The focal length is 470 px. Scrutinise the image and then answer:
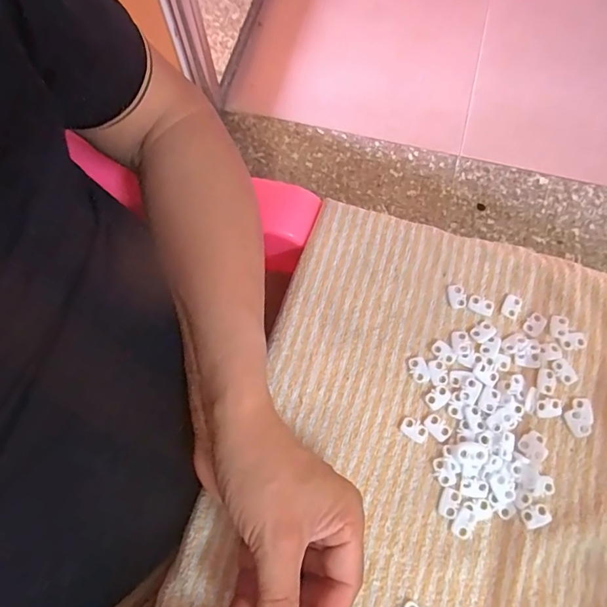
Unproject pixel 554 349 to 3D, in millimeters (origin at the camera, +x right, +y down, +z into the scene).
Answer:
(182, 34, 341)

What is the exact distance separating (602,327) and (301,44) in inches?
50.52

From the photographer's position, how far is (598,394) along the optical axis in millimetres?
335

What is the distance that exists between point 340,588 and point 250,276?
18.8 cm

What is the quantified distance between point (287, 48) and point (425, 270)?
1.260 meters

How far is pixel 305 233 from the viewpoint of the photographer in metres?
0.381

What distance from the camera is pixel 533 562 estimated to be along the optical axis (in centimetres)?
30.2

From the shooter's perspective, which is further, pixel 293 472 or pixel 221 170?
pixel 221 170

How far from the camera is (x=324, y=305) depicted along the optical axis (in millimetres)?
355

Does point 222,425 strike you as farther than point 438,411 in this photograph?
No

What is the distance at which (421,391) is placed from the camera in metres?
0.334

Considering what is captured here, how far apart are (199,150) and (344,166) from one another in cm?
69.8

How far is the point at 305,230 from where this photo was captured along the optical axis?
0.382 meters

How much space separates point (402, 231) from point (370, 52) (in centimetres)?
103.9

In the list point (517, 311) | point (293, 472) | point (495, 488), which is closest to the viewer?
point (293, 472)

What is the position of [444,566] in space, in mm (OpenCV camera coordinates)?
(90, 168, 301)

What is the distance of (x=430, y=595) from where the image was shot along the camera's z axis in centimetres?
29.6

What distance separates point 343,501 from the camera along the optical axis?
26.6 centimetres

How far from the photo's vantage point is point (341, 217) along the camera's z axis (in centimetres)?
38.1

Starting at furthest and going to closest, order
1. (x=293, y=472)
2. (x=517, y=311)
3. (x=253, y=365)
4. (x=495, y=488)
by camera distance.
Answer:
1. (x=517, y=311)
2. (x=495, y=488)
3. (x=253, y=365)
4. (x=293, y=472)

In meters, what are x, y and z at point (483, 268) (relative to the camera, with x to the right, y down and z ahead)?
(0.140, -0.027, 0.365)
